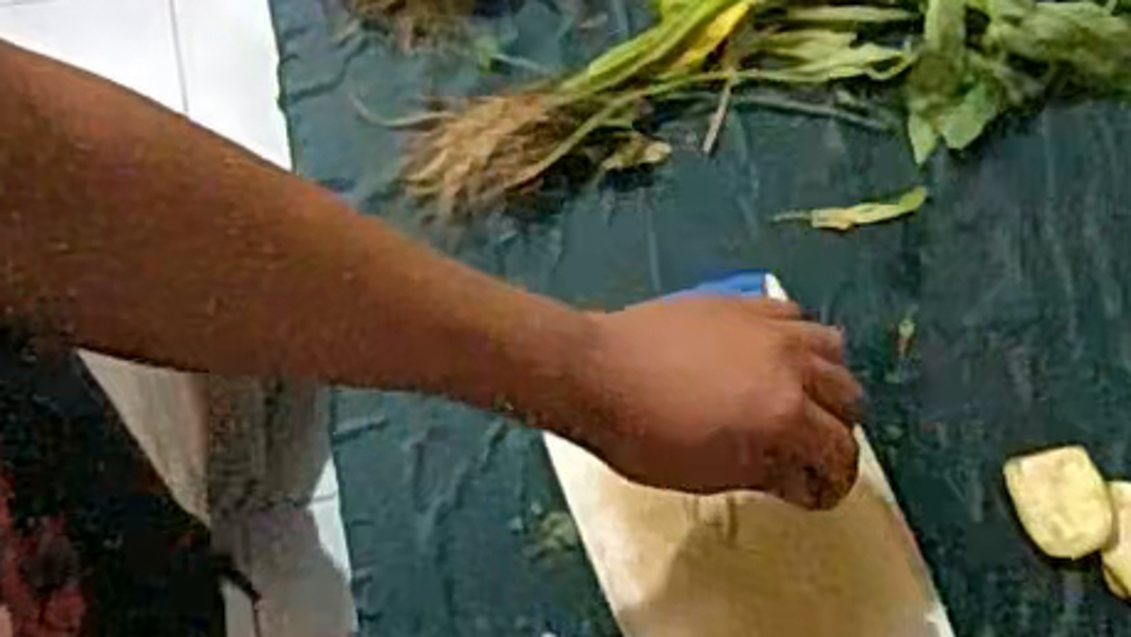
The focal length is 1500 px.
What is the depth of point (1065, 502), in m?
0.730
